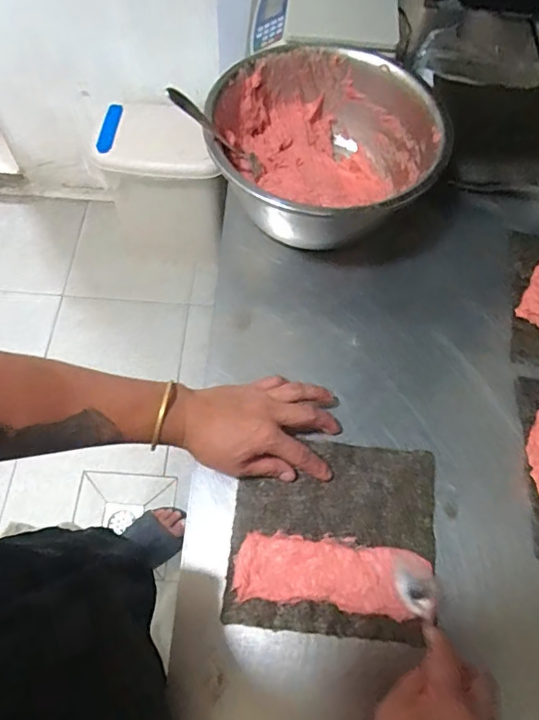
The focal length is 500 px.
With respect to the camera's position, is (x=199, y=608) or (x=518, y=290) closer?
(x=199, y=608)

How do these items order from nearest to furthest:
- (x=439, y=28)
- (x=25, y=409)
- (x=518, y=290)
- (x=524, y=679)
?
(x=25, y=409) → (x=524, y=679) → (x=518, y=290) → (x=439, y=28)

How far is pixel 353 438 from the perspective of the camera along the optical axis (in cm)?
55.1

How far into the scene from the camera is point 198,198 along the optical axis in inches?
67.28

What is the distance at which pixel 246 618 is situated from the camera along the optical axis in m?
0.466

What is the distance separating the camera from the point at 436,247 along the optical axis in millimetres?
666

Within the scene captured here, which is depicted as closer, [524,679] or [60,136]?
[524,679]

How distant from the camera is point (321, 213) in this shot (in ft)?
1.819

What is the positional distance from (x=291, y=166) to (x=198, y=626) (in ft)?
1.785

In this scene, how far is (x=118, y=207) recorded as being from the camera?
1713 millimetres

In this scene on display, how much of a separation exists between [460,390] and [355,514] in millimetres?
193

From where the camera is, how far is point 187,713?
43.9 centimetres

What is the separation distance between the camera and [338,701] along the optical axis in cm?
44.6

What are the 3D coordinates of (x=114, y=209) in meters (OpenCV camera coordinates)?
(-0.531, -0.515, 1.721)

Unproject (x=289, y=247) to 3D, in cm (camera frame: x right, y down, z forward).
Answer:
(2.5, -14.6, 65.2)

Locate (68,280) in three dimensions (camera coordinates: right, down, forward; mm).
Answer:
(-641, -253, 1599)

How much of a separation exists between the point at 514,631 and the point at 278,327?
38.8 centimetres

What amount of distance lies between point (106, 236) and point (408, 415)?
1.415 m

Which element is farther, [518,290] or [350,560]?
[518,290]

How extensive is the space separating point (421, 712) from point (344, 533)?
0.557ft

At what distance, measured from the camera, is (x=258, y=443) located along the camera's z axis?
0.476 metres

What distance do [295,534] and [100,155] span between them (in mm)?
1102

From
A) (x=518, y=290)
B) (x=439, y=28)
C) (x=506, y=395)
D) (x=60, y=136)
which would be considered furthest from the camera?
(x=60, y=136)
